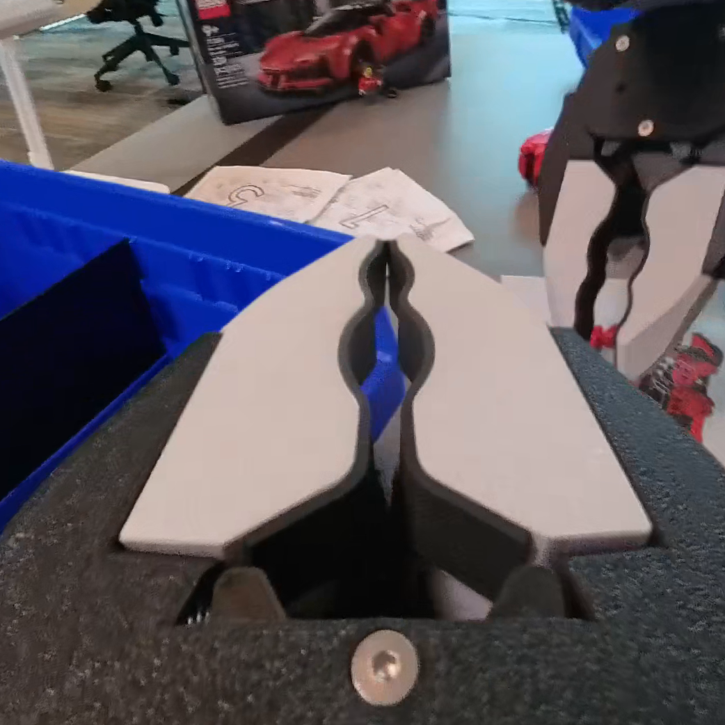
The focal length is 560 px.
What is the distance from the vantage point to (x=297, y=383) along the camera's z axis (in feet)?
0.29

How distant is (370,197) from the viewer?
420 mm

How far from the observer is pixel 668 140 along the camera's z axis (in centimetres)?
20.5

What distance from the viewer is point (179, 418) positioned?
84mm

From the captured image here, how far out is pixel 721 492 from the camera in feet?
0.23

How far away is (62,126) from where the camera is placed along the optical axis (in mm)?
2609

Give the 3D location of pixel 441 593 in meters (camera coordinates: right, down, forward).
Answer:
(0.030, 0.081, 0.220)

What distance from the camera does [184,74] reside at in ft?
9.79

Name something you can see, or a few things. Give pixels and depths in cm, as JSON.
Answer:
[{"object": "lego box", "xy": [319, 26], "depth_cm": 52.9}]

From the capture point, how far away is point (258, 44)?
529mm

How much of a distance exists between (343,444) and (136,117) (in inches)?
117.63

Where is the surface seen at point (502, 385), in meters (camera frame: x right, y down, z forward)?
(0.021, 0.002, 0.085)
